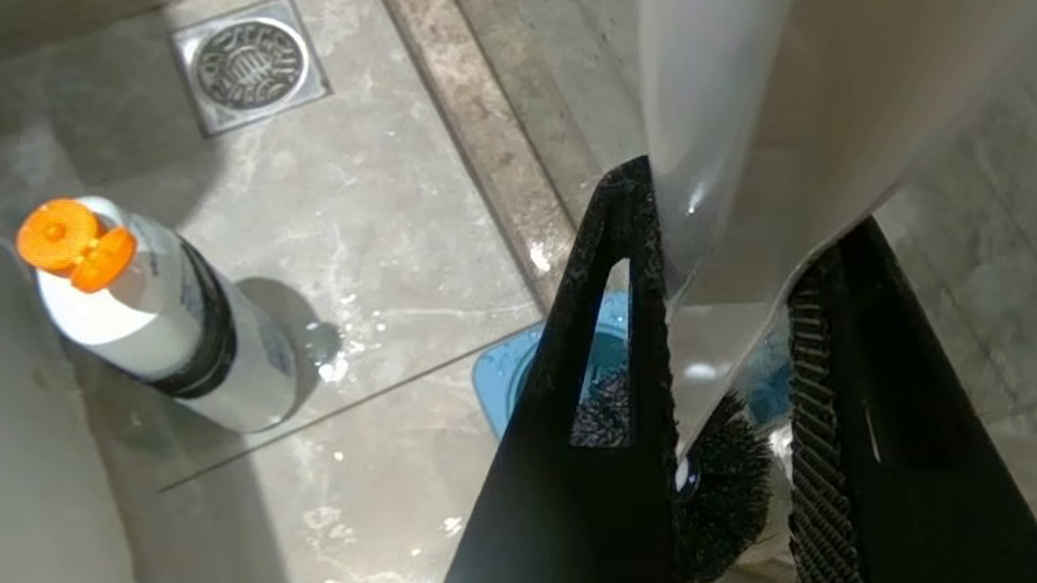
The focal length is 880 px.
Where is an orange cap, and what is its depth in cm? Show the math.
Position in the image: (59, 241)
Endpoints: (60, 274), (91, 213)
Size in pixels = √((91 − 60)² + (274 − 213)²) = 68 px
Real size ≈ 2.8 cm
Depth = focal length × real size ÷ size in pixels = 880 × 2.8 ÷ 68 = 36.2 cm
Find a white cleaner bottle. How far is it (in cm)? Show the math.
Position in the image: (137, 299)
Endpoints: (123, 371), (196, 251)
Size in pixels = √((196 − 123)² + (371 − 251)²) = 140 px
Real size ≈ 6.7 cm
Depth = focal length × real size ÷ size in pixels = 880 × 6.7 ÷ 140 = 42.1 cm
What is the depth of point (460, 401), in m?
0.617
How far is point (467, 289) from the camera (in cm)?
64.7
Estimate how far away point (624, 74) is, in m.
0.705
